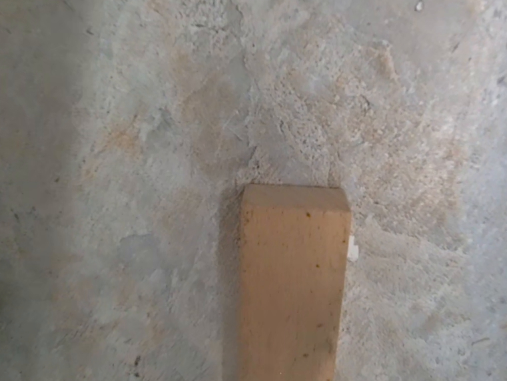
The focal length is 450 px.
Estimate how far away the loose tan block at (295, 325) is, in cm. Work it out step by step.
Real size ≈ 2.9 cm
Edge pixels: (237, 321), (339, 328)
Size in pixels = √((339 - 237)² + (328 - 321)²) = 102 px
Distance = focal length × real size / size in pixels = 450 × 2.9 / 102 = 12.8 cm
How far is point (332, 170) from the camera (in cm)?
12.7
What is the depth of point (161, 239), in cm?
13.3
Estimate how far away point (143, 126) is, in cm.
12.2
